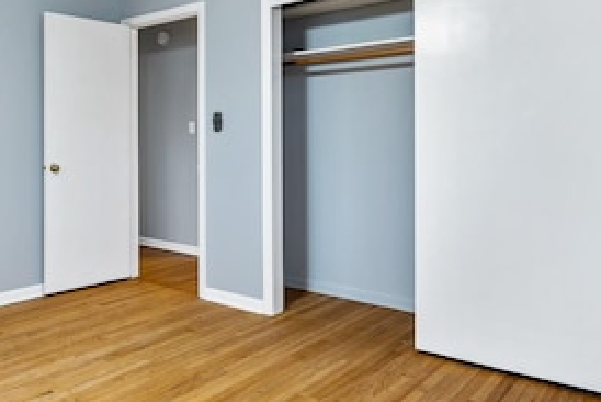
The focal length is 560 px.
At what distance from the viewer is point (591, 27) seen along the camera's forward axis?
2898 mm

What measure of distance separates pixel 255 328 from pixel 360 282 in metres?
1.03

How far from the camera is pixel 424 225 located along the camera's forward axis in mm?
3414

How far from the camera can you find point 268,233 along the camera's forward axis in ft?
12.8

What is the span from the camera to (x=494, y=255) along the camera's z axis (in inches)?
128

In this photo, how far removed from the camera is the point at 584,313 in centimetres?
307

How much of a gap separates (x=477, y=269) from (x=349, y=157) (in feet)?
4.35

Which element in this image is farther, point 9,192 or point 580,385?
point 9,192

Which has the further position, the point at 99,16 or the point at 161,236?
the point at 161,236

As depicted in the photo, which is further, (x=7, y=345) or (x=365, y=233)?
(x=365, y=233)

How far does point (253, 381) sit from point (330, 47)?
8.10 ft

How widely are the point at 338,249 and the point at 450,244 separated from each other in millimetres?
1214

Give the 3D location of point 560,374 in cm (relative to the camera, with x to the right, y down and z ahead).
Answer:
(115, 79, 314)

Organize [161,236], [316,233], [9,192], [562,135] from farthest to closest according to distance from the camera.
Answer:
[161,236], [316,233], [9,192], [562,135]

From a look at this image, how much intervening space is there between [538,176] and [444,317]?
894 mm

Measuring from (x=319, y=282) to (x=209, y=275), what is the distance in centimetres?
88

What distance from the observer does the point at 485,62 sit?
124 inches

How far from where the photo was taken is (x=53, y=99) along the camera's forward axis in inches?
153

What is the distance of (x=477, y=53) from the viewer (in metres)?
3.16

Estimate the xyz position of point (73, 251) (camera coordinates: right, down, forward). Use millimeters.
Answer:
(-1799, 402, 4153)

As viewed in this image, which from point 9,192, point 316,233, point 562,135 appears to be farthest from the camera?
point 316,233

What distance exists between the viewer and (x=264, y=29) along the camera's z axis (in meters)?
3.76

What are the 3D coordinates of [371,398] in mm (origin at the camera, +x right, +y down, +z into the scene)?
(274, 888, 2836)
